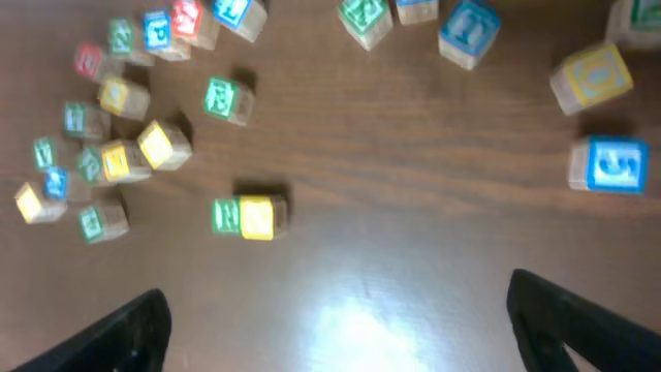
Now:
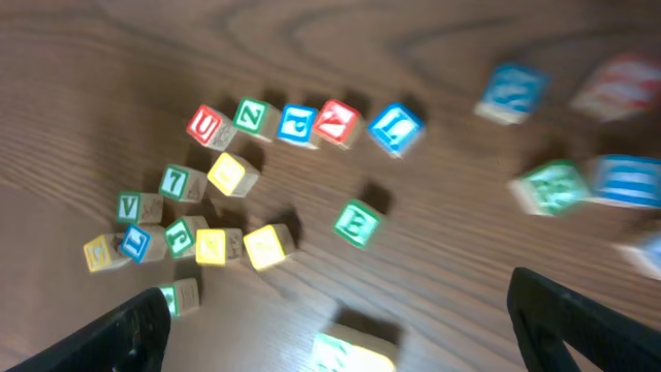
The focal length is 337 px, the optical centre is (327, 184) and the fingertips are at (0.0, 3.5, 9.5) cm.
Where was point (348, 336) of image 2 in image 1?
[239, 197]
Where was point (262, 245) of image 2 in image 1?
[153, 144]
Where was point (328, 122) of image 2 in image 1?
[183, 23]
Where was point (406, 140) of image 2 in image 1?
[245, 13]
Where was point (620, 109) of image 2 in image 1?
out of view
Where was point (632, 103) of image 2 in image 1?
out of view
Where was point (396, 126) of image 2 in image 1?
[234, 5]
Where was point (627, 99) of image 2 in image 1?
out of view
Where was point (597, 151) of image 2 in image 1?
out of view
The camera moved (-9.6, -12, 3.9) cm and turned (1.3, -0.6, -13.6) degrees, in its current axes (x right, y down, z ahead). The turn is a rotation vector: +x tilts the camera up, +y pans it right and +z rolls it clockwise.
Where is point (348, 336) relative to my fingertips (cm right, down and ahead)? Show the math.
Match in image 1: (239, 197)
Lens distortion: small
With the camera's turn undone = (239, 197) rotated by (-1.3, 0.6, 13.6) degrees = (241, 184)
Shift in y = 184 - 336 = -152 px
Pixels from centre = 184 - 184 = 0 px
Depth = (focal length * move down - pixels from centre * move ahead) / shift = (337 * (-12) - 0 * 3.9) / (-152) = (-4044 - 0) / (-152) = -4044 / (-152) = 26.6 cm
Right of the camera = (x - centre x) * depth / focal length = (348 - 327) * 26.6 / 337 = 1.7 cm
Down from the camera = (y - centre y) * depth / focal length = (336 - 184) * 26.6 / 337 = 12.0 cm
Offset = (right, down, depth) - fingertips = (1.7, 12.0, 26.6) - (0.0, 3.5, 9.5) = (1.7, 8.5, 17.1) cm
Between the fingers? no
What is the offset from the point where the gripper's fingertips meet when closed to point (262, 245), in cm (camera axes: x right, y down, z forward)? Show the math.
Match in image 1: (153, 144)
Lens distortion: small
With the camera's turn undone = (153, 144) rotated by (-1.3, 0.6, 13.6) degrees = (171, 113)
Shift in y = 113 - 245 = -132 px
Pixels from centre = 113 - 184 = -71 px
Depth = (focal length * move down - pixels from centre * move ahead) / shift = (337 * (-12) - (-71) * 3.9) / (-132) = (-4044 - (-276.9)) / (-132) = -3767.1 / (-132) = 28.5 cm
Right of the camera = (x - centre x) * depth / focal length = (262 - 327) * 28.5 / 337 = -5.5 cm
Down from the camera = (y - centre y) * depth / focal length = (245 - 184) * 28.5 / 337 = 5.2 cm
Offset = (right, down, depth) - fingertips = (-5.5, 5.2, 28.5) - (0.0, 3.5, 9.5) = (-5.5, 1.7, 19.0) cm
Between the fingers? no
